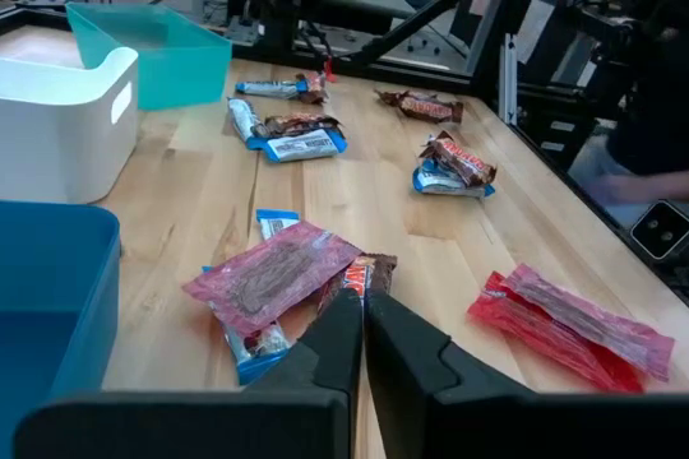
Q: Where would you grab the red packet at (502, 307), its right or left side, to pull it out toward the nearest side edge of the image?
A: right
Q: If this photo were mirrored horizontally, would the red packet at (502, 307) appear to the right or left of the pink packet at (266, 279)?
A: left
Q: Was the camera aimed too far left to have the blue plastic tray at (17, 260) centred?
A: no
